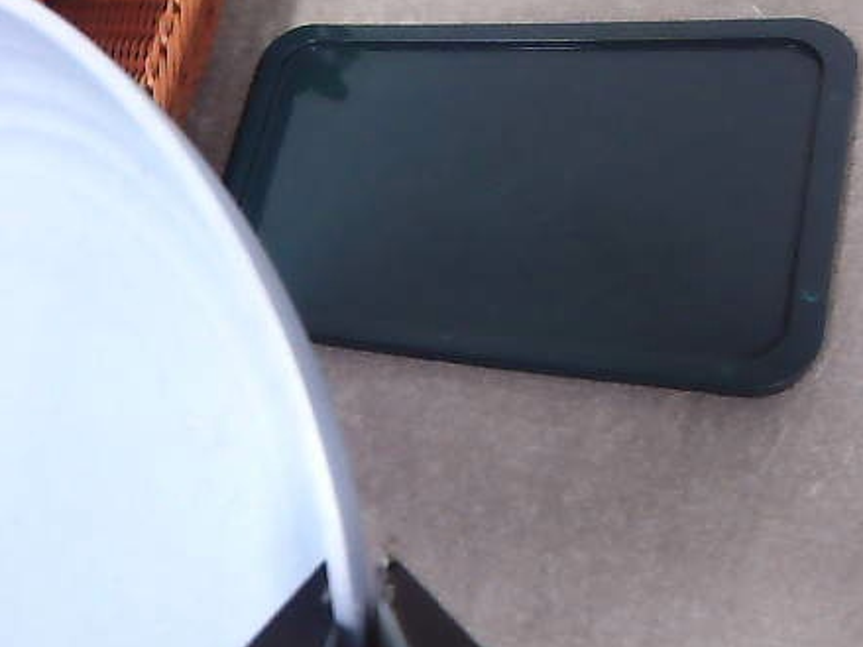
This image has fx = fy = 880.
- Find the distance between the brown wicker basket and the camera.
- Around 397 millimetres.
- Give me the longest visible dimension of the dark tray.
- Around 269 millimetres.
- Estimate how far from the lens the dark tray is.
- Around 376 millimetres.
